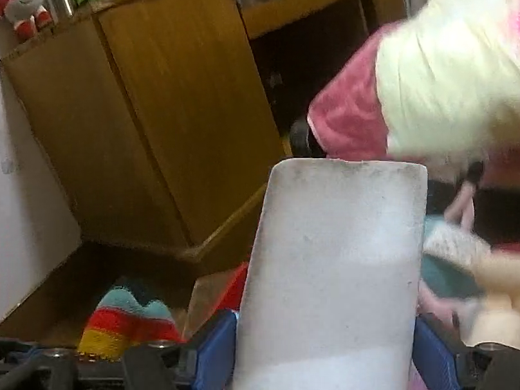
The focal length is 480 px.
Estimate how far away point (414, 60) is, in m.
0.510
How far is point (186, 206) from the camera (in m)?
0.910
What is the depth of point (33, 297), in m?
1.026
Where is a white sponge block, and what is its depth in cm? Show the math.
Position in the image: (327, 307)
Edge pixels: (246, 284), (415, 306)
Apparent size = √((415 − 246)² + (306 − 284)²) = 170 px
Actual size ≈ 5.1 cm
Distance = focal length × actual size / apparent size = 480 × 5.1 / 170 = 14.4 cm
